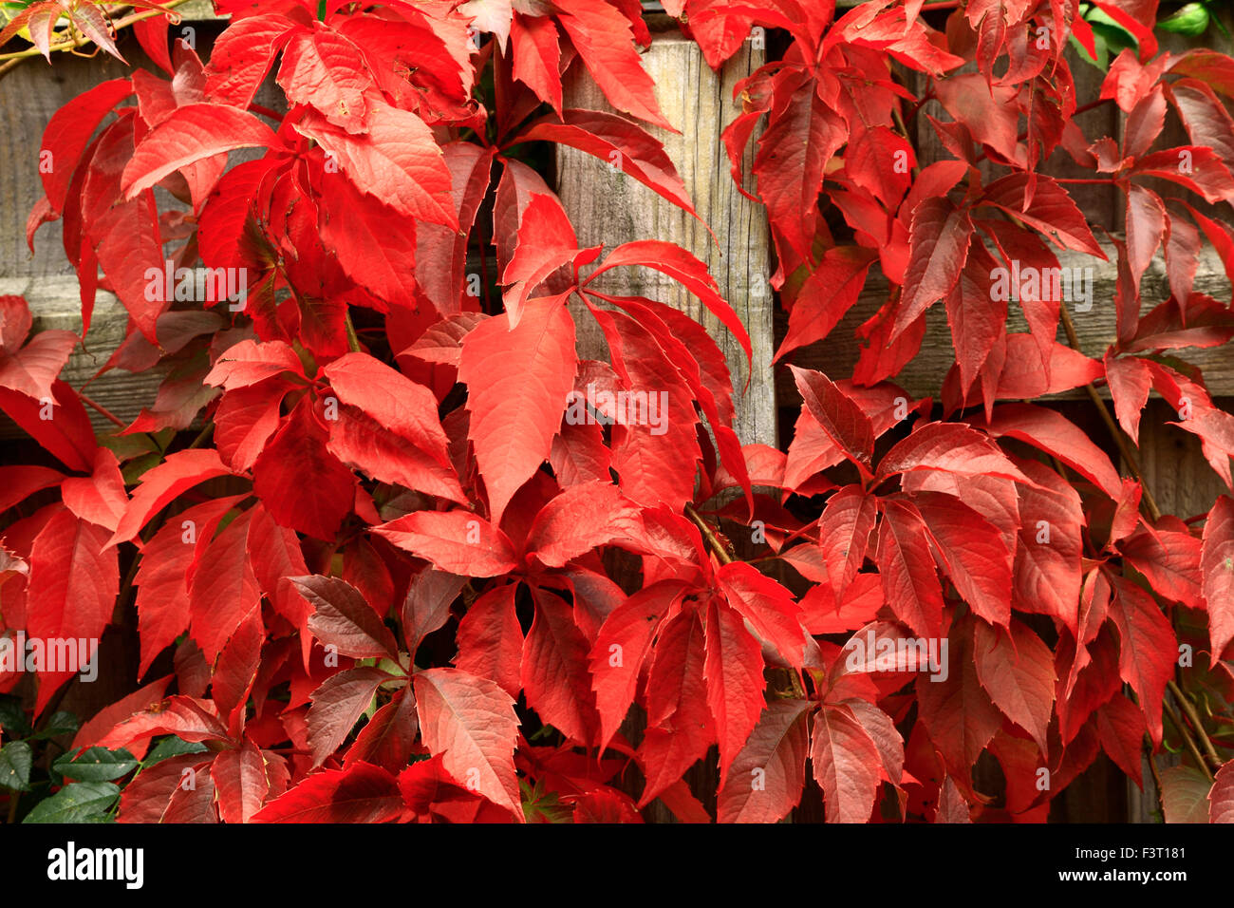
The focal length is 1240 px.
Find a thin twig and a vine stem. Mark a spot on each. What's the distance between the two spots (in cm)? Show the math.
Thin twig: pixel (1195, 723), depth: about 66.2 cm
Vine stem: pixel (727, 561), depth: about 57.7 cm
Difference across the image: about 27.5 cm
Depth difference = 66.2 - 57.7 = 8.5 cm
Straight-line distance = sqrt(difference across the image^2 + depth difference^2) = sqrt(27.5^2 + 8.5^2) = 28.8 cm
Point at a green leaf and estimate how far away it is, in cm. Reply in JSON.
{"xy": [77, 804], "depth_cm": 63.2}
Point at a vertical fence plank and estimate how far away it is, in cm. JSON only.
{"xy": [657, 217], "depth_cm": 66.1}
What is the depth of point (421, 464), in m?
0.550
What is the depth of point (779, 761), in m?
0.571
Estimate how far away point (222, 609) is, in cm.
59.9
